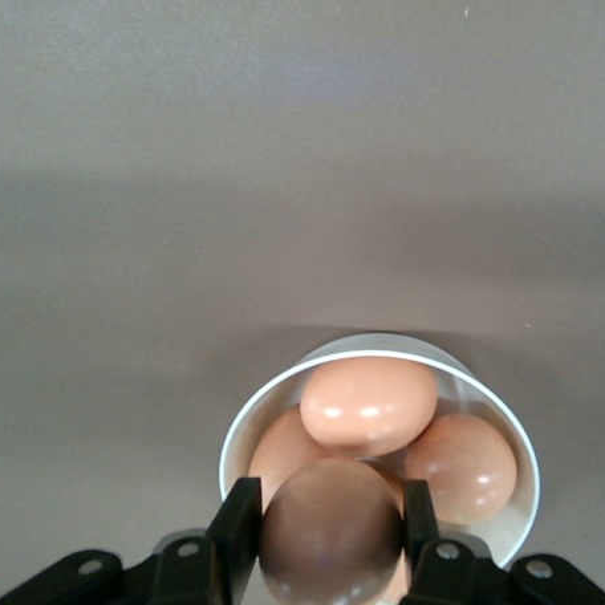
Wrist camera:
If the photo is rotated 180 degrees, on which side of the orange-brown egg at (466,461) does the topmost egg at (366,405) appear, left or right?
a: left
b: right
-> b
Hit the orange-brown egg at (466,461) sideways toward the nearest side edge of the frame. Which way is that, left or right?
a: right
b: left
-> a
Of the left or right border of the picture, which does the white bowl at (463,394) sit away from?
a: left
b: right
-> a
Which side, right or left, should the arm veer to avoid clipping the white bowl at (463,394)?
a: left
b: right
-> a
